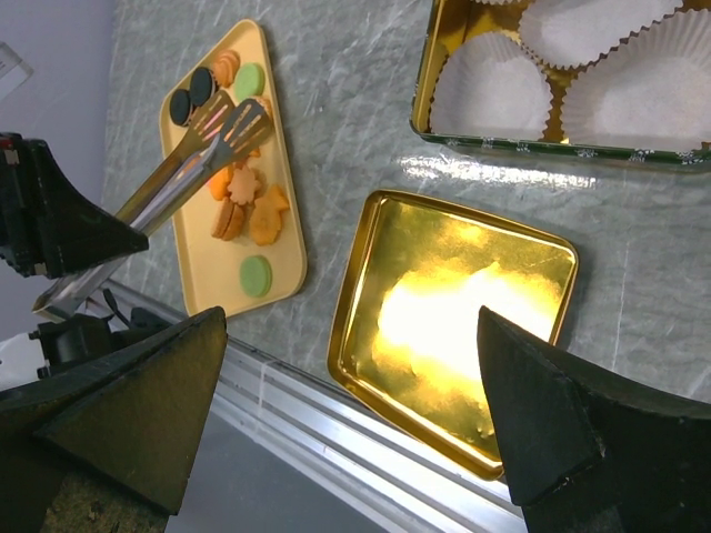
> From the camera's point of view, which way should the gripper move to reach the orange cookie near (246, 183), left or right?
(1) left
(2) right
1
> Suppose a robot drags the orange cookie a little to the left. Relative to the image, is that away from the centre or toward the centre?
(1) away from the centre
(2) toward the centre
1
